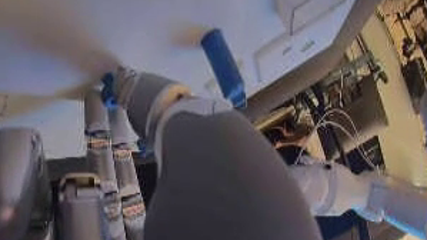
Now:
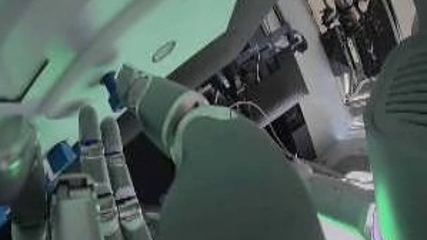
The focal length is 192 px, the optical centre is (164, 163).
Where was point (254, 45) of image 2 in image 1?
[339, 69]
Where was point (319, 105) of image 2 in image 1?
[398, 142]
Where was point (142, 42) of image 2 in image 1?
[305, 36]
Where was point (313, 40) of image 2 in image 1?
[394, 72]
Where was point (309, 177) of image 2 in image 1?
[386, 186]
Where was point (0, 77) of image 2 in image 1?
[298, 21]
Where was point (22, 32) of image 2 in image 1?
[309, 12]
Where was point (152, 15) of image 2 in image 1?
[315, 23]
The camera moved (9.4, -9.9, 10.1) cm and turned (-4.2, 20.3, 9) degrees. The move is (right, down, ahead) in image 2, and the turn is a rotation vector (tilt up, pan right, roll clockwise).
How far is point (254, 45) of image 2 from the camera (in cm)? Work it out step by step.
Same point in image 1: (339, 69)
Lens distortion: too large to triangulate
Depth by eye: about 111.2 cm
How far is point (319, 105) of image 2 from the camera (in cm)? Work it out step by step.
Same point in image 1: (398, 142)
Lens distortion: too large to triangulate
Depth by eye: about 224.3 cm
